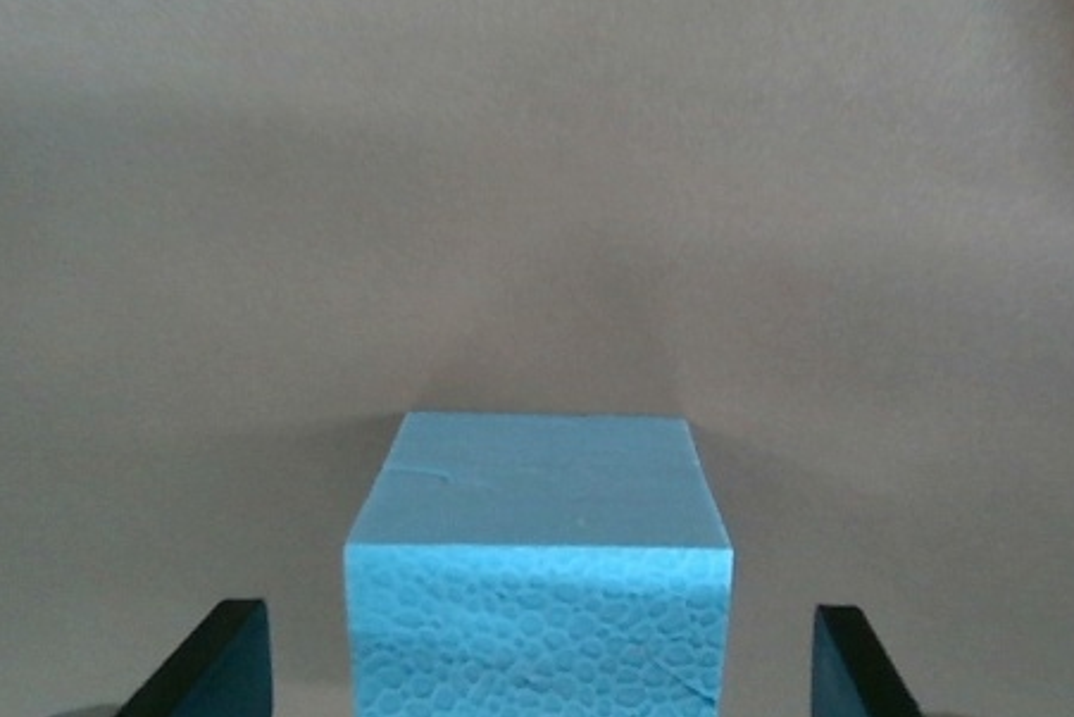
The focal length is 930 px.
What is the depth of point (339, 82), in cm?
18.0
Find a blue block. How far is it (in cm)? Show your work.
Position in the image: (541, 656)
Edges: (347, 638), (726, 642)
Size in pixels = sqrt((726 - 347)**2 + (642 - 638)**2) = 379 px
True size ~ 5.7 cm
Distance = focal length * true size / size in pixels = 930 * 5.7 / 379 = 14.0 cm
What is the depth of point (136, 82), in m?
0.179
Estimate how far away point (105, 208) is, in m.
0.185
